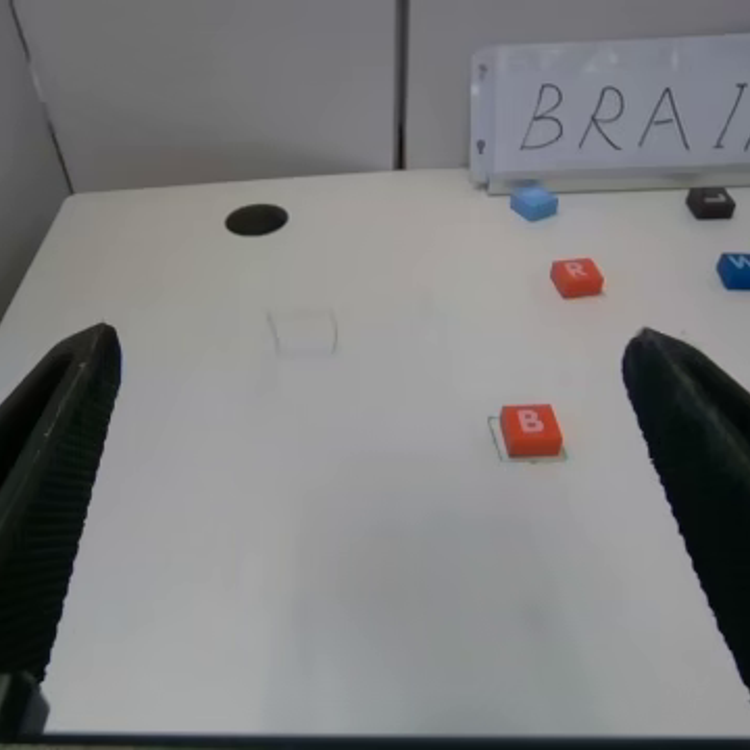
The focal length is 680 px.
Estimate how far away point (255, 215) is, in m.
0.631
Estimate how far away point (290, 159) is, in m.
0.682
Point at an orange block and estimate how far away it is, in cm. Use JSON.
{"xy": [532, 436], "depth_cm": 39.4}
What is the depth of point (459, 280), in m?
0.537
